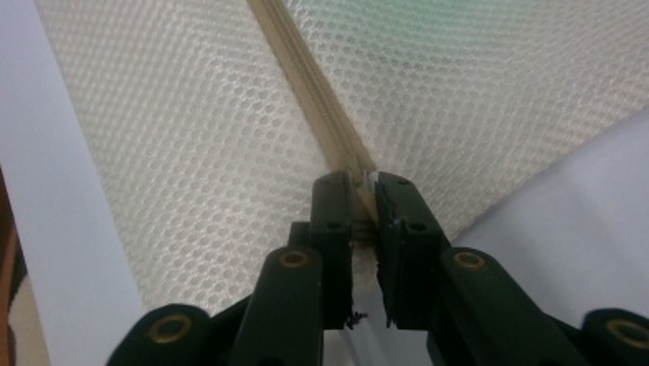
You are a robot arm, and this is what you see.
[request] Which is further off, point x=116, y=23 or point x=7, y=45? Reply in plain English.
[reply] Between point x=116, y=23 and point x=7, y=45, the one lying at greater depth is point x=7, y=45.
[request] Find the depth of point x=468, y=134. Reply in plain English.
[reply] The distance from the camera to point x=468, y=134 is 11 cm.
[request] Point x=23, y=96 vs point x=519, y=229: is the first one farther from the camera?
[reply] Yes.
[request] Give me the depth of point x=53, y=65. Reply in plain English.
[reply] The camera depth at point x=53, y=65 is 15 cm.
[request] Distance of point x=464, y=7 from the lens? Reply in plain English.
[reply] From the lens, point x=464, y=7 is about 14 cm away.
